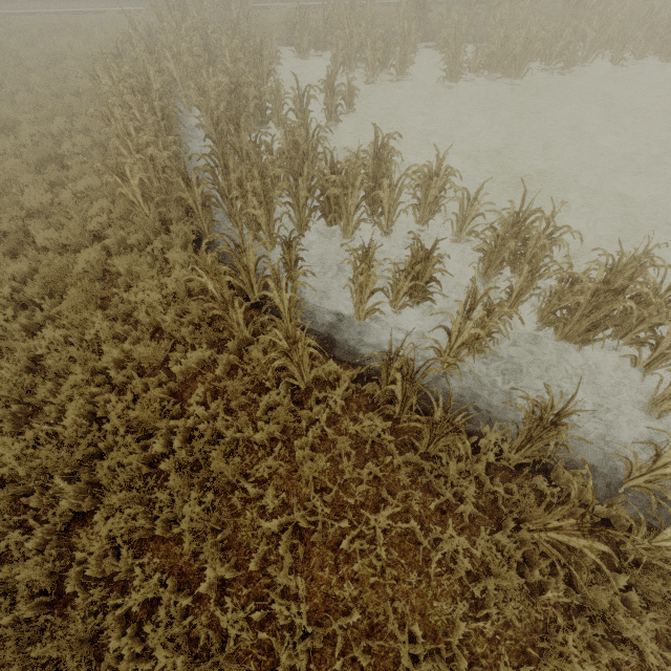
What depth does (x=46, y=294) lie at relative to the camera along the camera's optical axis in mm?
6617

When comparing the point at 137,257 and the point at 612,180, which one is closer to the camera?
the point at 137,257

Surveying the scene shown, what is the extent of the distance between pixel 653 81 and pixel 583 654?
16.6 m

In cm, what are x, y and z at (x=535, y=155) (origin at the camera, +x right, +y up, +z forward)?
(566, 510, 952)

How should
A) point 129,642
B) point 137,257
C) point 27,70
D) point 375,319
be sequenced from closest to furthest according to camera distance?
point 129,642 < point 375,319 < point 137,257 < point 27,70

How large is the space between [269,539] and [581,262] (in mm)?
8006

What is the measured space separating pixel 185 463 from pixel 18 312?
495cm

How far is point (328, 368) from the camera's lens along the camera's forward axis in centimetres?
531

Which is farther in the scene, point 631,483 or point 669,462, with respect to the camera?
point 631,483

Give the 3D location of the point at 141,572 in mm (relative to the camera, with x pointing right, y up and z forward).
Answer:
(-2301, -2809, 3969)

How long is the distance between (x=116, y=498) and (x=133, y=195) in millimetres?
5957

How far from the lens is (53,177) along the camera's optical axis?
28.3 ft

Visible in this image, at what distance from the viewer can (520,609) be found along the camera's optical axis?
3.44m

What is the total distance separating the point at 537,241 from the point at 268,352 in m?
5.08

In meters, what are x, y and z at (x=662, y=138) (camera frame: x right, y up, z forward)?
(9.31, 5.60, 9.56)

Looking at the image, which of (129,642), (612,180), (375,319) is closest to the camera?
(129,642)

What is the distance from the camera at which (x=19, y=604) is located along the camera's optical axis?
3871 millimetres

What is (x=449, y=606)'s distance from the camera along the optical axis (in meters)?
3.87

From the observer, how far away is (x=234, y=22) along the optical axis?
39.9 ft

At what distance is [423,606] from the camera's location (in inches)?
153

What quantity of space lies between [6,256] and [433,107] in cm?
1269

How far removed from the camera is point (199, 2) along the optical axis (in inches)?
528
